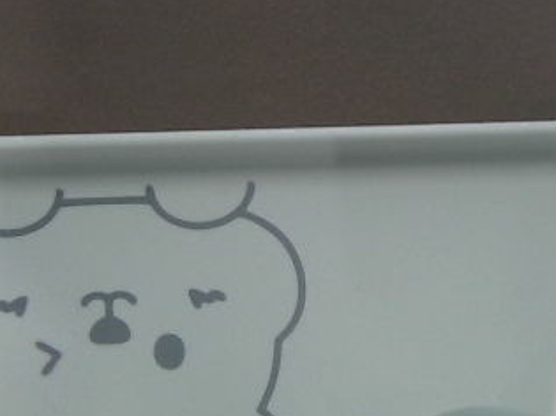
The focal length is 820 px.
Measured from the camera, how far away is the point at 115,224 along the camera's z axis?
21.5cm

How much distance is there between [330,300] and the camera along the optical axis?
219 millimetres

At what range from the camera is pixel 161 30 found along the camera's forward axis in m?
0.214

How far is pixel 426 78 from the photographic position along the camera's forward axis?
8.54 inches

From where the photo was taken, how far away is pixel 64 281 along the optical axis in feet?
0.709

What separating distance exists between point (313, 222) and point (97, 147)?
0.059 metres

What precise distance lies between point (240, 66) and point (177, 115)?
21mm

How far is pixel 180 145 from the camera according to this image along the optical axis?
210 mm

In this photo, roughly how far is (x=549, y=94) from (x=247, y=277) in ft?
0.312

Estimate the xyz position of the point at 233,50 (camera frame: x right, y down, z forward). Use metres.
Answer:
(-0.012, -0.042, 0.215)

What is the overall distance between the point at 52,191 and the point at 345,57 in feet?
0.278

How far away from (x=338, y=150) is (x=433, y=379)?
2.66 inches

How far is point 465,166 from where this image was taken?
0.710 ft

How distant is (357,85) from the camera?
216mm

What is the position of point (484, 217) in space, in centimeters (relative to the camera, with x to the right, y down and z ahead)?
(5.5, 0.3, 21.8)

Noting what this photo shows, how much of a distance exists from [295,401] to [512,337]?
6.1 centimetres

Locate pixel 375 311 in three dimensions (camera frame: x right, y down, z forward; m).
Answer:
(0.026, 0.028, 0.220)

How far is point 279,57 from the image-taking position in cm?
21.5
